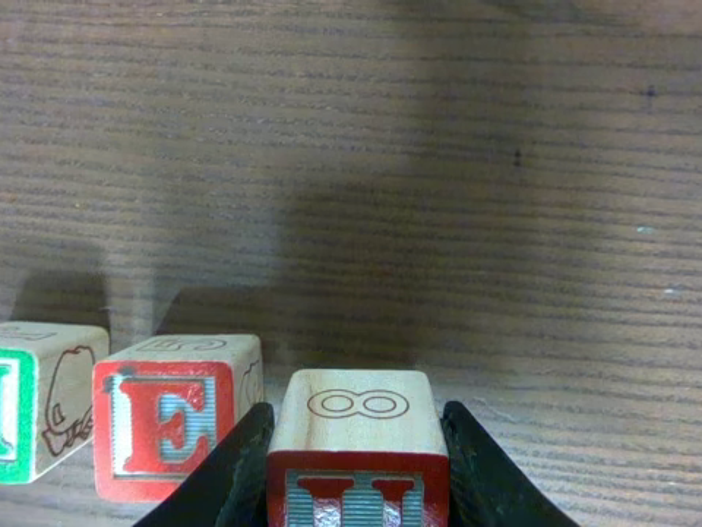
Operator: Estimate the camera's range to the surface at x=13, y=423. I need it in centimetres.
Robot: About 10 centimetres.
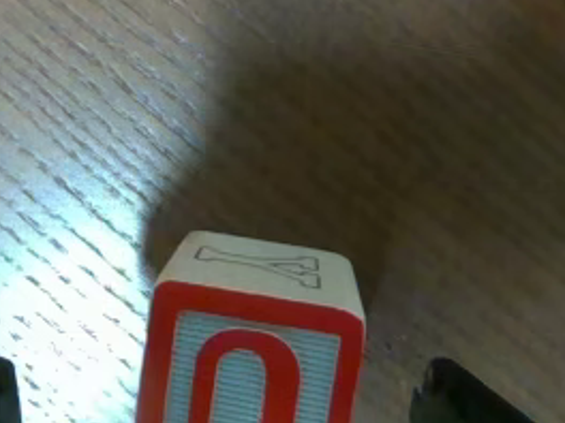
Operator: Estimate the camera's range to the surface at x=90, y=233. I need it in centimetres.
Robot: About 13 centimetres.
